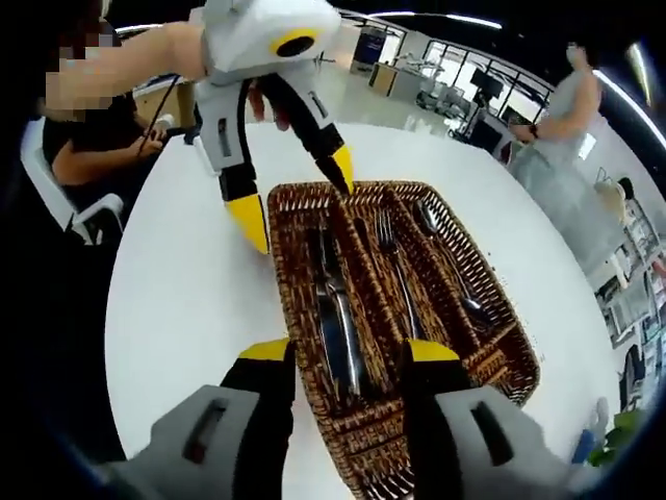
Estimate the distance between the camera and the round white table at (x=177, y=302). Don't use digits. Eighteen centimetres.
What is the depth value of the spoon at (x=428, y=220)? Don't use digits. Thirty-two centimetres.
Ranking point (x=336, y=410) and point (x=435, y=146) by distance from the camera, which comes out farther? Point (x=435, y=146).
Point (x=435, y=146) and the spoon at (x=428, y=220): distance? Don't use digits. Forty-two centimetres.
